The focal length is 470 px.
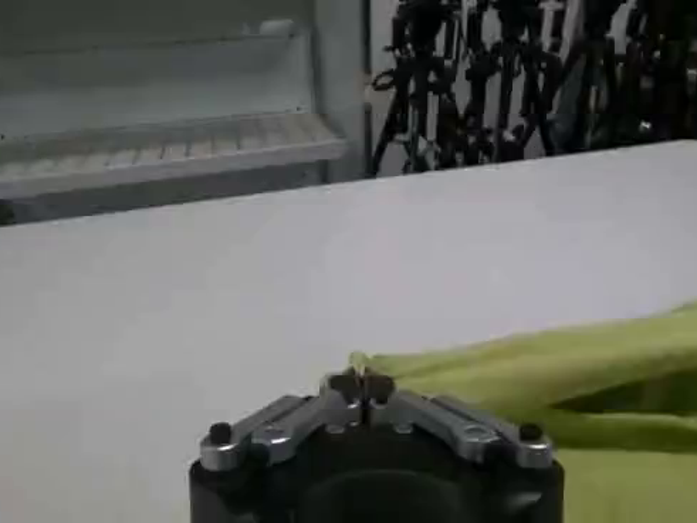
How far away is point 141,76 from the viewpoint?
4.114 feet

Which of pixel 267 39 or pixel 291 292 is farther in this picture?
pixel 267 39

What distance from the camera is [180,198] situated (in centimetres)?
135.5

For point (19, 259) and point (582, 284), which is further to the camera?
point (19, 259)

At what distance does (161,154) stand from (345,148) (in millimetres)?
422

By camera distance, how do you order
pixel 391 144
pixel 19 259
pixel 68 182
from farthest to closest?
pixel 391 144 → pixel 68 182 → pixel 19 259

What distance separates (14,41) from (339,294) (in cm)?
124.9

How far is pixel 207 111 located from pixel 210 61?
13.4 cm

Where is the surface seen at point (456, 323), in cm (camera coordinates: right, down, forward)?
(8.2, 4.7, 36.1)

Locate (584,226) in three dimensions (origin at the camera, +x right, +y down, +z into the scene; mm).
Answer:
(251, -37, 508)

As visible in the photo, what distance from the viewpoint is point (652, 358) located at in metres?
0.281

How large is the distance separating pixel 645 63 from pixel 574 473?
5.207ft

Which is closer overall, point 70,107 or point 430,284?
point 430,284

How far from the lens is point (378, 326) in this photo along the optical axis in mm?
360

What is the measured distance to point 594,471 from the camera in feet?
0.790

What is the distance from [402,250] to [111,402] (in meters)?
0.290

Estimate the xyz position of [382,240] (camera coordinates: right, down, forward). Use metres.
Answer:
(0.035, -0.021, 0.491)

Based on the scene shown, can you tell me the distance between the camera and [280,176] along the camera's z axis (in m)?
1.405

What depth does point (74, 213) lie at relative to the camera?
1297 mm

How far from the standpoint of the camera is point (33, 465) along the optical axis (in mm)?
252

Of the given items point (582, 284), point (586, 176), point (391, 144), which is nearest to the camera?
point (582, 284)

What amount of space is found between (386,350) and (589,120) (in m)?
1.327

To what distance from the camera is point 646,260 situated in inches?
17.25
